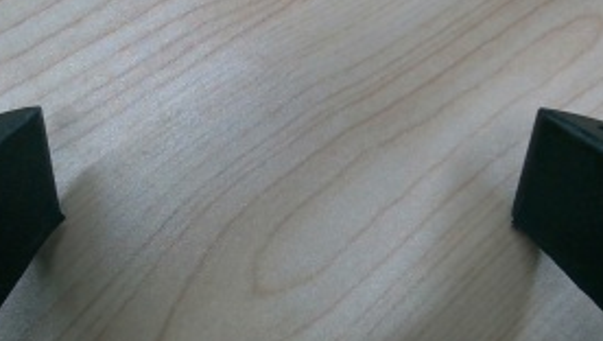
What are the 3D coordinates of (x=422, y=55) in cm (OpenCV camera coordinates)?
(2.8, -2.7, 11.4)

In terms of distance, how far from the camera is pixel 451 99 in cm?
11.2

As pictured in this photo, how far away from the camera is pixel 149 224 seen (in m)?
0.096

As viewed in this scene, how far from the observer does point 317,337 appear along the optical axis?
9.3cm

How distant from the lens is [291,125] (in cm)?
10.6

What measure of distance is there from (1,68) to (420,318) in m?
0.106

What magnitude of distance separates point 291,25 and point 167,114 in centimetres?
3.7

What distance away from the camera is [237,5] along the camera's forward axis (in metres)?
0.114

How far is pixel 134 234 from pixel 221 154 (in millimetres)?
25

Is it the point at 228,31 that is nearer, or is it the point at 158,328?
the point at 158,328

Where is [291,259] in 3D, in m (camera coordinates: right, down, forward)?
(-0.002, 0.018, 0.097)

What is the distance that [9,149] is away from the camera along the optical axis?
0.219ft

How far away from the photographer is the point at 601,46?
119 millimetres

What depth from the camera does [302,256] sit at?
9.8 cm

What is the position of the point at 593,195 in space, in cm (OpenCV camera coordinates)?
(4.5, 0.4, 7.8)

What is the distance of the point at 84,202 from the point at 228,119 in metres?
0.035

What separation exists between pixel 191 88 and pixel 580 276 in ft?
0.269

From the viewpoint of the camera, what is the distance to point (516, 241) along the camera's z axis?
0.103 metres
